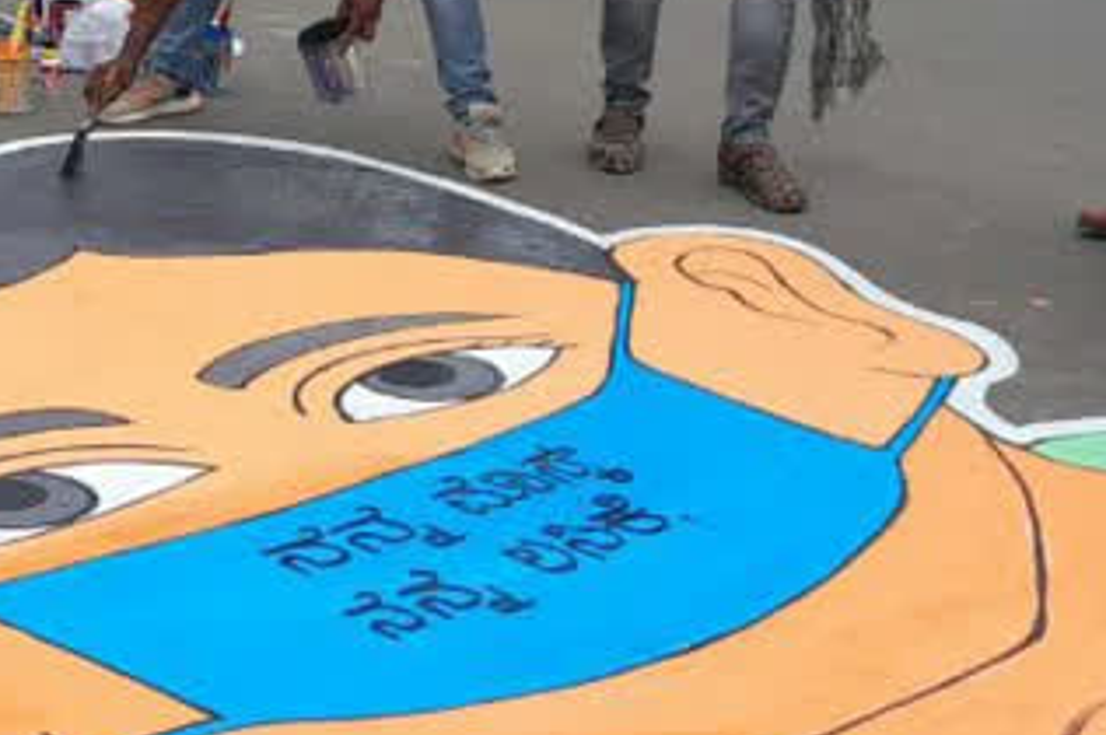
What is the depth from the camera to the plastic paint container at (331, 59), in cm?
607.2
